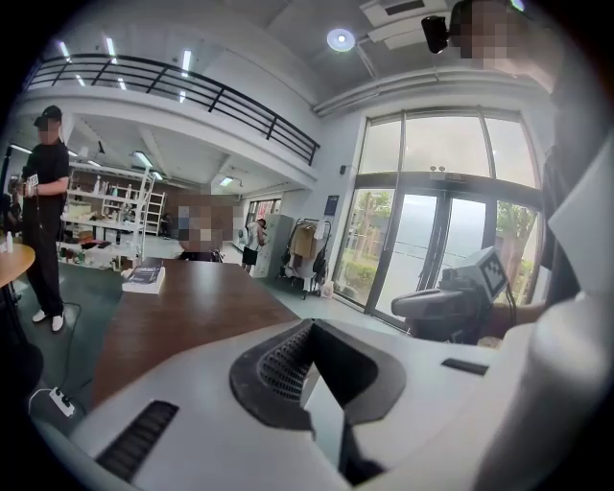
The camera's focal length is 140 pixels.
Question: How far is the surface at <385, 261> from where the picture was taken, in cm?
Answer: 244.3cm

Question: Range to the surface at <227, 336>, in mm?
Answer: 441mm

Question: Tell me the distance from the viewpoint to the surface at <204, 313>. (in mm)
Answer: 511mm

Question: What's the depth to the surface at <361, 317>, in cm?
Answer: 238.2cm

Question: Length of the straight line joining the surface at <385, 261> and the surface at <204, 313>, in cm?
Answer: 263.3cm

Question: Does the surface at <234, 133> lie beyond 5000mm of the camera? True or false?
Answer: false

